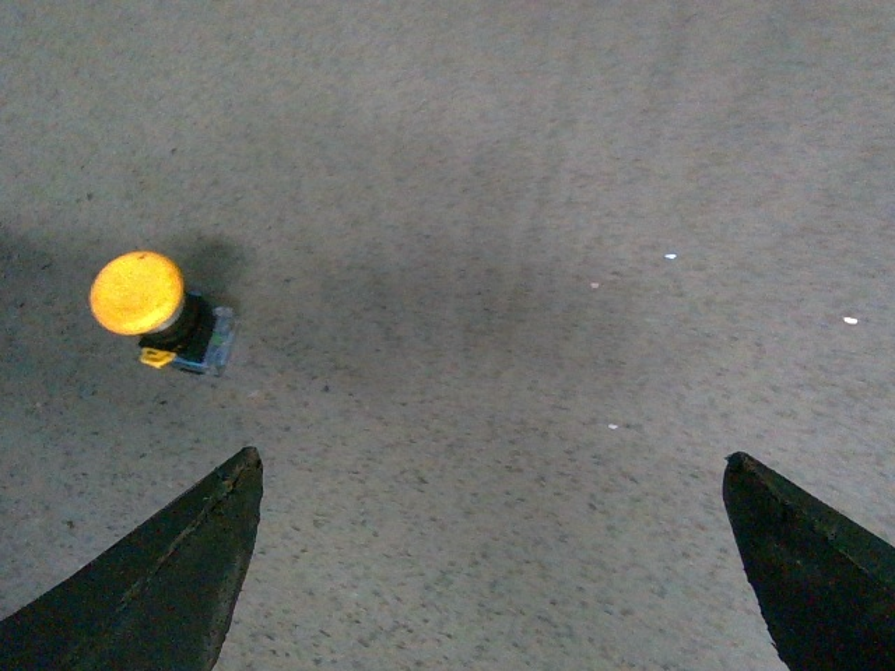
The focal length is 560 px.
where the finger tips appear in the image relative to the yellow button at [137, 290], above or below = below
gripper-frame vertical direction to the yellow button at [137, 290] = down
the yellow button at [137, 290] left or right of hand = left
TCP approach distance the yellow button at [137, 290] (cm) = 13.9
